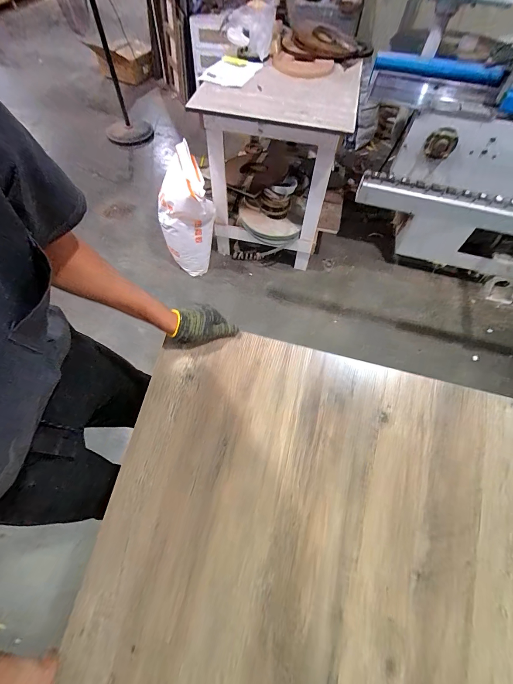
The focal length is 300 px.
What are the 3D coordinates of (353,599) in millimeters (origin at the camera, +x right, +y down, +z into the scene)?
(181, 480, 560)

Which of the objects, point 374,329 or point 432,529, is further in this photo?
point 374,329

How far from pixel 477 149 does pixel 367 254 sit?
0.794 m

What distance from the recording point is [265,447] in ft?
2.060

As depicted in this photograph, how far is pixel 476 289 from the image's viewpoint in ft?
6.154

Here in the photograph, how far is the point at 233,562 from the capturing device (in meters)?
0.566

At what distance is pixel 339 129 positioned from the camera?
46.34 inches

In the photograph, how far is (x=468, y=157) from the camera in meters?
1.367

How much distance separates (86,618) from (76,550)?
2.304ft

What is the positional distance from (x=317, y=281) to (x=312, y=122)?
2.831 feet

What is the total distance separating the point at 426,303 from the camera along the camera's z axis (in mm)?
1880

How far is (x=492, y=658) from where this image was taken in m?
0.554

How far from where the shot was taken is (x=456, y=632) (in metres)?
0.570

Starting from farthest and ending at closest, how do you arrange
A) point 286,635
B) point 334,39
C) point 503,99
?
point 334,39 → point 503,99 → point 286,635

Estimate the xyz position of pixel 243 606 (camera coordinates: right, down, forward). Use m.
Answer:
(-0.024, 0.485, 0.551)

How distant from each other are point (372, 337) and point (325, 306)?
0.325 meters

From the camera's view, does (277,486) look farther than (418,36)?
No

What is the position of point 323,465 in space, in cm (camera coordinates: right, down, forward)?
(13.7, 25.4, 61.8)

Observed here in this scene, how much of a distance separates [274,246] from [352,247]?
60.6cm

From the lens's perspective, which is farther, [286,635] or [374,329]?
[374,329]

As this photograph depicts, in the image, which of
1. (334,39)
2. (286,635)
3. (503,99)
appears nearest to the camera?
(286,635)

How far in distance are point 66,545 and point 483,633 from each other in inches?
50.70

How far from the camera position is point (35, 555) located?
1059 mm
